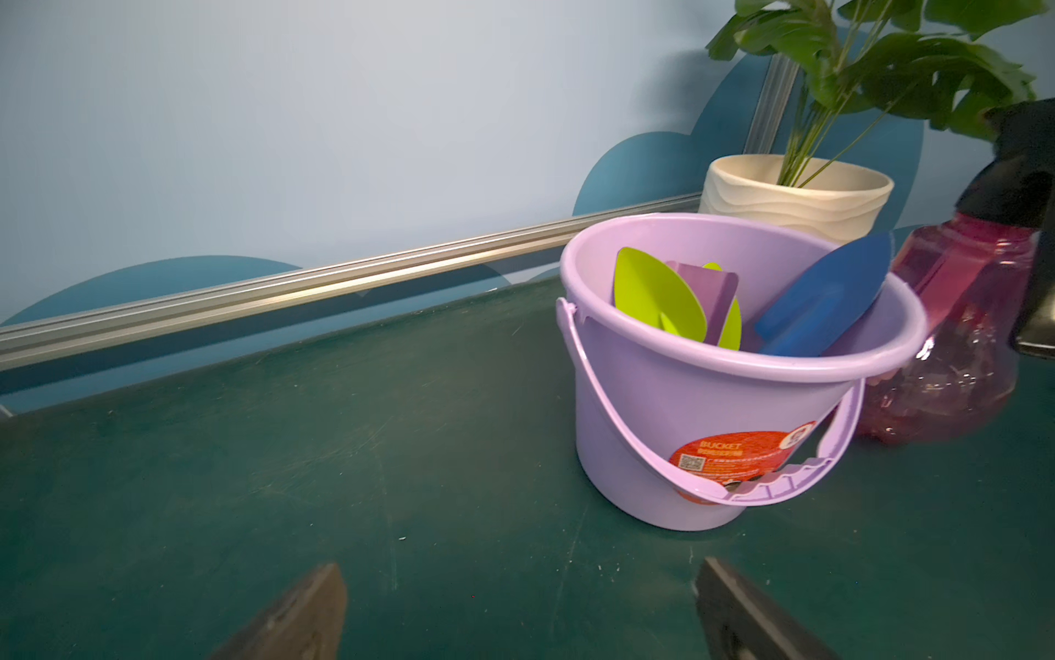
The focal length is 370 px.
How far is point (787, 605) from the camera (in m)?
0.247
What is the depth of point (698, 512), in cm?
26.0
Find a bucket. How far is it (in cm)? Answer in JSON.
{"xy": [657, 400], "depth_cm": 19.5}
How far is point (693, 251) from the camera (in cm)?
30.1
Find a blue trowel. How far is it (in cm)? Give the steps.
Location: (827, 292)
Edges: (804, 271), (854, 323)
Size in pixels = √((854 − 804)² + (323 − 271)²) = 72 px
Actual size ≈ 4.9 cm
Distance from the camera = focal length × actual size / size in pixels = 370 × 4.9 / 72 = 25.2 cm
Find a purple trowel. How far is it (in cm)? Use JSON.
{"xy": [708, 292], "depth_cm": 30.9}
